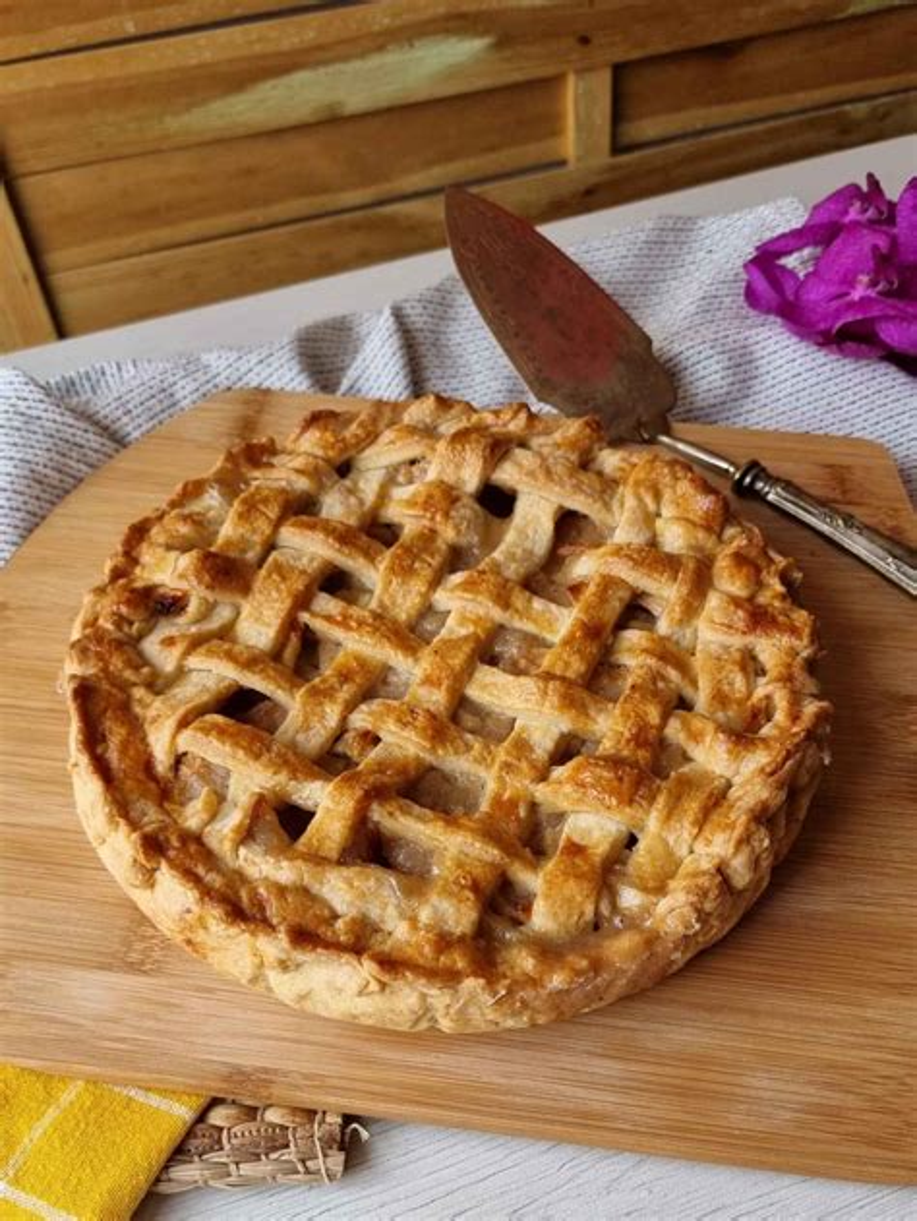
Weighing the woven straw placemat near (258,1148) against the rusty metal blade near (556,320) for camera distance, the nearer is the woven straw placemat.
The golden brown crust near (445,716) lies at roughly 61.2 cm from the camera.
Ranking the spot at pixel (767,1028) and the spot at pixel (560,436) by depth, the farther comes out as the spot at pixel (560,436).
